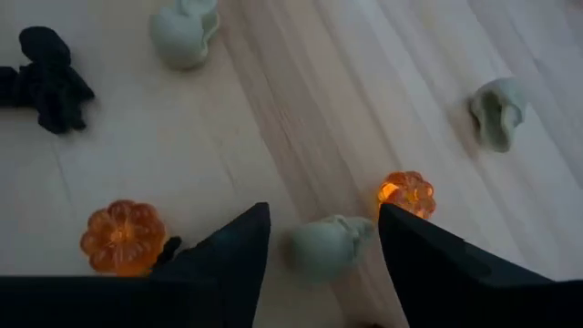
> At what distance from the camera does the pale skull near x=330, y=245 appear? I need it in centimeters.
About 9.3 centimeters
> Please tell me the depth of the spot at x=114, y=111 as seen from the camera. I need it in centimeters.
About 10.4 centimeters
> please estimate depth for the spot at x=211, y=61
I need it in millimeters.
About 117 millimeters
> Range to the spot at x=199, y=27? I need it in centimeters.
About 11.2 centimeters
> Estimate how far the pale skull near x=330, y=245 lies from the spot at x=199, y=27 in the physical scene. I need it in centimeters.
About 9.3 centimeters
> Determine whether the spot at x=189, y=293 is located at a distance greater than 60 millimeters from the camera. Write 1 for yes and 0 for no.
0
